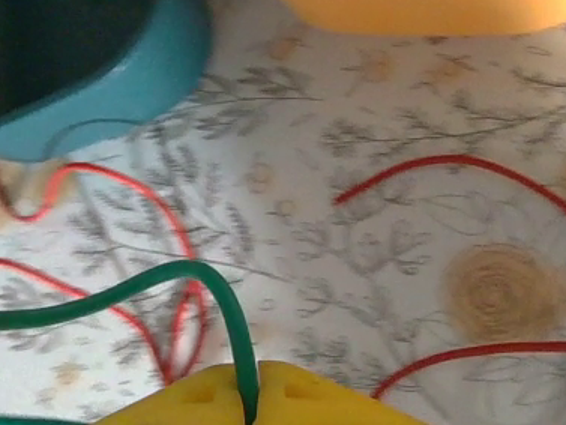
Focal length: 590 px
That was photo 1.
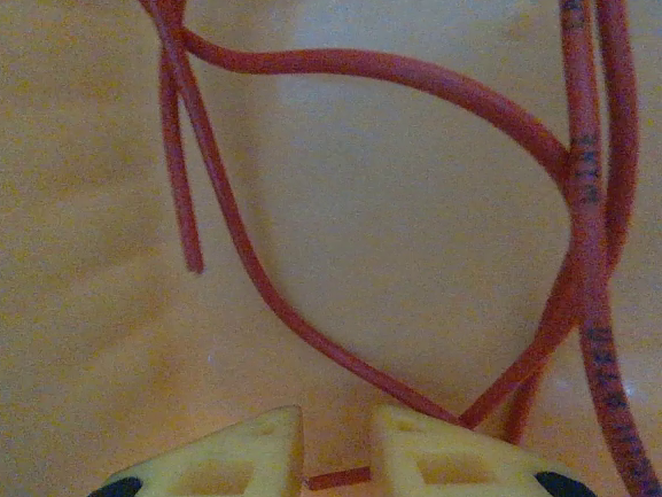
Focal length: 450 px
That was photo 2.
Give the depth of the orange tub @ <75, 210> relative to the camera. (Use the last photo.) 85 millimeters
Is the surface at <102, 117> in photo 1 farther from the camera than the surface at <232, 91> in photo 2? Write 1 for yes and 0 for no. 1
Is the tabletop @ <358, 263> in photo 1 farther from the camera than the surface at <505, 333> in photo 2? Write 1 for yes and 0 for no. 1
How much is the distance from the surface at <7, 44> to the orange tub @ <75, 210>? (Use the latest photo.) 29 millimeters
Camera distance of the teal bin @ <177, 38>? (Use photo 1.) 236 millimeters
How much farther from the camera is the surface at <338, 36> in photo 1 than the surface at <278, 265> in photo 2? 156 millimeters
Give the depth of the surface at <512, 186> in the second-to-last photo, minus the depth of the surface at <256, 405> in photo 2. 105 millimeters
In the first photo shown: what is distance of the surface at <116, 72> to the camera 219 millimeters
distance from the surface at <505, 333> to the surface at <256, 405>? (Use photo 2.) 67 millimeters
